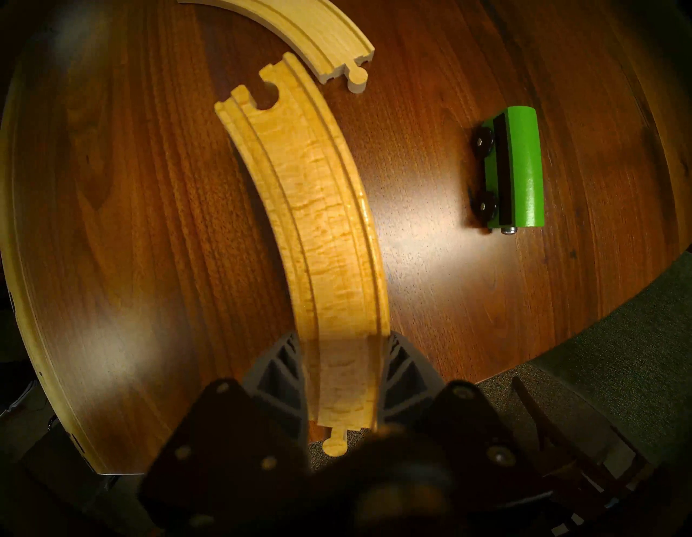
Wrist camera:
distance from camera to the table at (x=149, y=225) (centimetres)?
16.4
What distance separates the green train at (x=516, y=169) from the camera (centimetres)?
13.8
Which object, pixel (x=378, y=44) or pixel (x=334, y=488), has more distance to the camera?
pixel (x=378, y=44)
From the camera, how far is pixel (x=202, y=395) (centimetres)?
7.2
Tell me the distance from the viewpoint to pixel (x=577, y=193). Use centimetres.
17.7
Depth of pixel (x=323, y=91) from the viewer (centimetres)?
16.1
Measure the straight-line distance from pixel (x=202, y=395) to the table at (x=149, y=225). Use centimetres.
14.4
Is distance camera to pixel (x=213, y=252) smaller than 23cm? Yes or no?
Yes.
